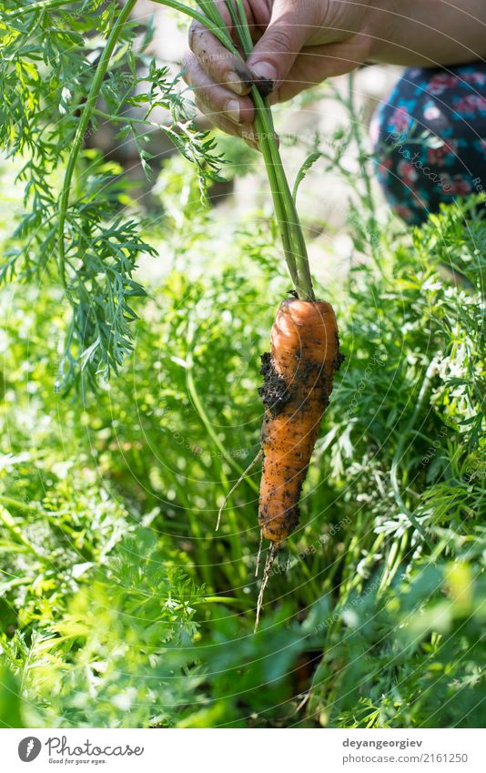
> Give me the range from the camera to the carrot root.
0.593 m
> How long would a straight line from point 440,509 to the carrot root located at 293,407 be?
0.102 m
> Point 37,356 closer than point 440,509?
no
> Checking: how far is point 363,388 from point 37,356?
0.257 m
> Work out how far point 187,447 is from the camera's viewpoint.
0.717 m
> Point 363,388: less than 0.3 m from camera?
no
